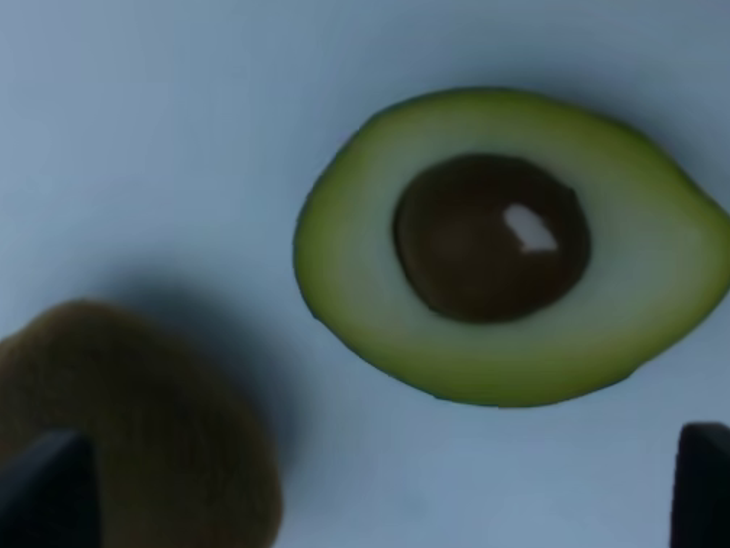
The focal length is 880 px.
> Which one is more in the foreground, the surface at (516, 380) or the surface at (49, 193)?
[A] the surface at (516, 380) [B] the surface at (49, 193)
[A] the surface at (516, 380)
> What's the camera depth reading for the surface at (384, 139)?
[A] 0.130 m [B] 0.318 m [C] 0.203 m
[C] 0.203 m
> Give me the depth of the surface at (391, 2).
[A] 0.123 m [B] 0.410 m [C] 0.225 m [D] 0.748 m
[C] 0.225 m
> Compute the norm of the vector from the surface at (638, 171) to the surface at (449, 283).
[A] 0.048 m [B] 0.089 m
[A] 0.048 m
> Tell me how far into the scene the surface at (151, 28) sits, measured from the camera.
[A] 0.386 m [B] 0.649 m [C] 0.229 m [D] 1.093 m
[C] 0.229 m
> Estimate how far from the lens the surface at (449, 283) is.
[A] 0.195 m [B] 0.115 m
[A] 0.195 m
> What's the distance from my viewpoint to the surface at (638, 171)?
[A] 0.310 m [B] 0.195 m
[B] 0.195 m
